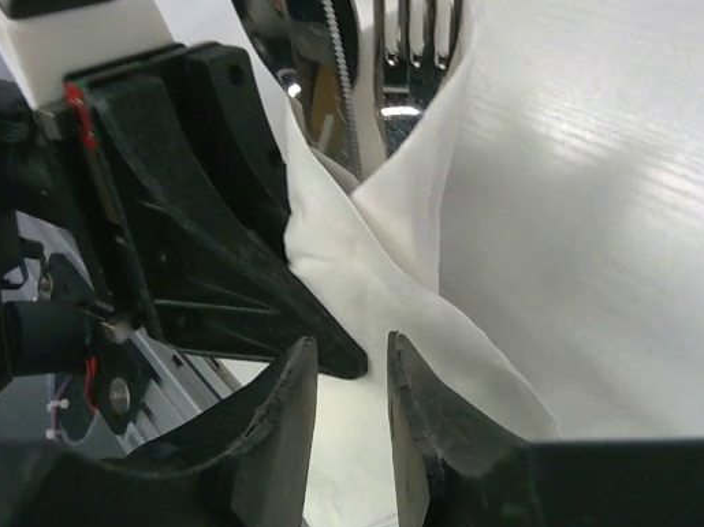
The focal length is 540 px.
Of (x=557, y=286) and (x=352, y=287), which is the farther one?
(x=557, y=286)

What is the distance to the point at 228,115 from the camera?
0.184 meters

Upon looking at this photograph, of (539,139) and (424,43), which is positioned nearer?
(424,43)

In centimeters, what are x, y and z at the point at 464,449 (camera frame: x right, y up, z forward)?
(1.5, -2.5, 7.0)

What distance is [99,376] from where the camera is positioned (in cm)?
45.8

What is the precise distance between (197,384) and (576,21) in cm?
31.8

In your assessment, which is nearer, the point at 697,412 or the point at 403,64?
the point at 403,64

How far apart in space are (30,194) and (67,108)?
72 mm

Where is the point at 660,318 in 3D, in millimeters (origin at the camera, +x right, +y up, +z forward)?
(116, -21, 197)

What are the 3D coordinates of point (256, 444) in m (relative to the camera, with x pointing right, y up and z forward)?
(-0.014, -0.026, 0.078)

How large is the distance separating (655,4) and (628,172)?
0.065m

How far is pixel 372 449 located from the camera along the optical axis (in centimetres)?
20.0

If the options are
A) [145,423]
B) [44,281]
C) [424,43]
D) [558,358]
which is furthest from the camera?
[44,281]

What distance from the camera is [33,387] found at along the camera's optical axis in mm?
562

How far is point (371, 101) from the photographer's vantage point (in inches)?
5.89

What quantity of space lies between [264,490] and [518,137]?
0.656 ft

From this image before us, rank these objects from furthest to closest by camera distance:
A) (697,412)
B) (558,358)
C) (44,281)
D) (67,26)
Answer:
(44,281)
(558,358)
(697,412)
(67,26)

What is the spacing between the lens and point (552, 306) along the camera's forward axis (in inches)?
8.79

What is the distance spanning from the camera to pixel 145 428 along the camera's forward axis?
42.2cm

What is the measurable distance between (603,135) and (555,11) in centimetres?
6.1

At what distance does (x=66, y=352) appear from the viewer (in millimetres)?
448

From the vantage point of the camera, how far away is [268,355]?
20.1 cm

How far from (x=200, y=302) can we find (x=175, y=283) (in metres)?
0.011
